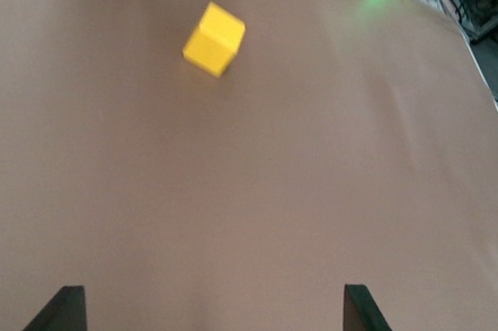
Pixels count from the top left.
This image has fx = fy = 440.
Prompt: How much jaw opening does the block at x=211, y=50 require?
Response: 4.9 centimeters

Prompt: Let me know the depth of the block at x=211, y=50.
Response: 48.6 centimeters

